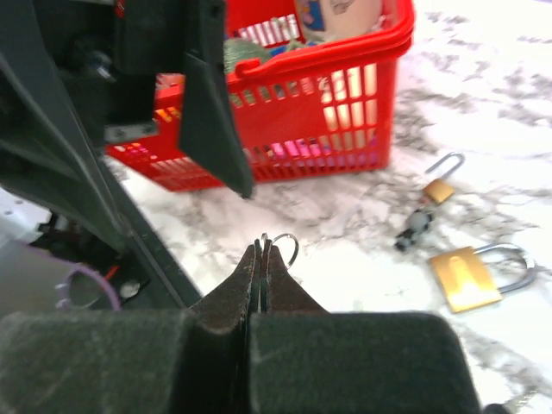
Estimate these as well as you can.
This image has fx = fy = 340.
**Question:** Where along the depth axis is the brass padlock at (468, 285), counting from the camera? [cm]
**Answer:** about 37.1 centimetres

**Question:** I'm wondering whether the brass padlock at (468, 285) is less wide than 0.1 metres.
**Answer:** yes

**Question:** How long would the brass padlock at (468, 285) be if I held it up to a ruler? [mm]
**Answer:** about 107 millimetres

